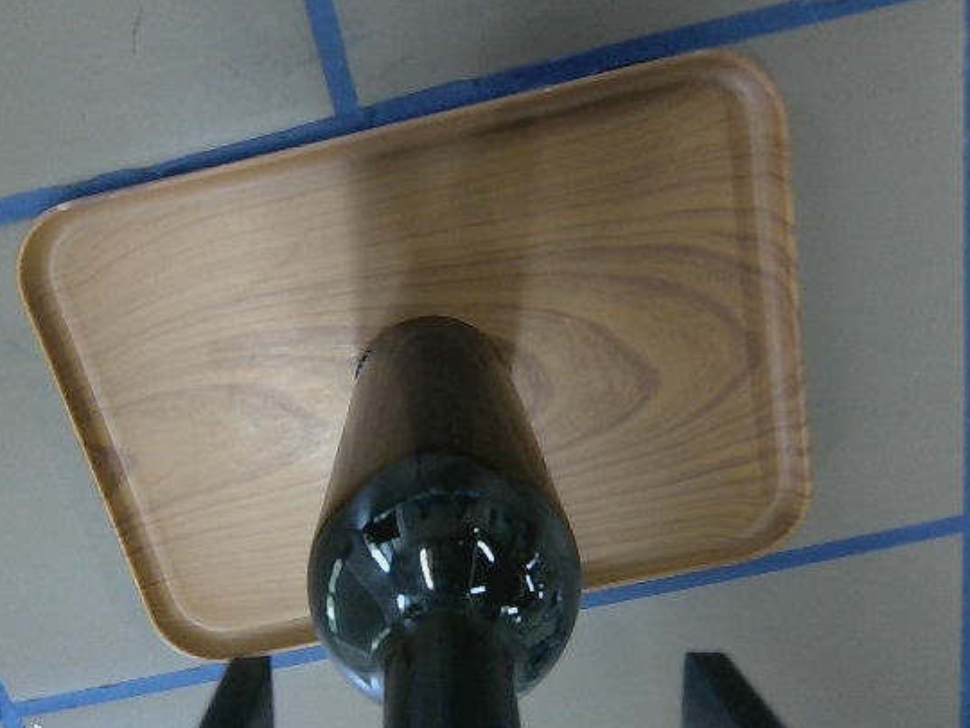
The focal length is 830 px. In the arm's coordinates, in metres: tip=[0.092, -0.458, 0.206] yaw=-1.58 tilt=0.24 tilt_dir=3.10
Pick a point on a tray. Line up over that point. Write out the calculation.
Tray: pixel (597, 220)
Going straight down, the gripper lands at: (469, 651)
Gap right in the picture ≈ 0.063 m
Gap up in the picture ≈ 0.059 m
Picture right, in the arm's axes = (cos(yaw), sin(yaw)) = (cos(-1.58), sin(-1.58)) = (-0.009, -1.000)
Picture up, in the arm's axes = (-sin(yaw), cos(yaw)) = (1.000, -0.009)
Move = gap right × picture right + gap up × picture up = 0.063 × (-0.009, -1.000) + 0.059 × (1.000, -0.009) = (0.058, -0.064) m
Target = tip + move = (0.092, -0.458) + (0.058, -0.064) = (0.150, -0.522) m
Distance to move = √(0.058² + (-0.064)²) = 0.086 m
Lined up before the move (within 0.02 m)? 0.086 ≥ 0.02, so no
